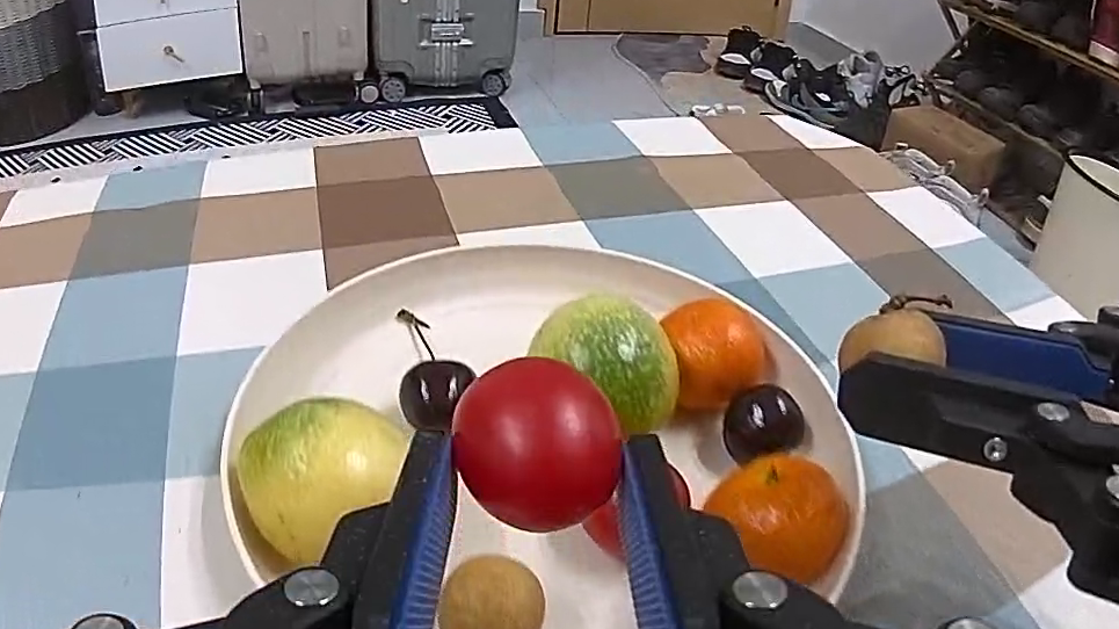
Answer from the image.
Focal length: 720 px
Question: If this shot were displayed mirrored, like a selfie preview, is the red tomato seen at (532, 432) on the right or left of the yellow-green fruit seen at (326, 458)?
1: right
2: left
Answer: 2

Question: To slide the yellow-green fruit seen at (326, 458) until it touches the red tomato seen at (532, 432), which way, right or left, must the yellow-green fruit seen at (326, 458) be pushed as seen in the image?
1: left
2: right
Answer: 2

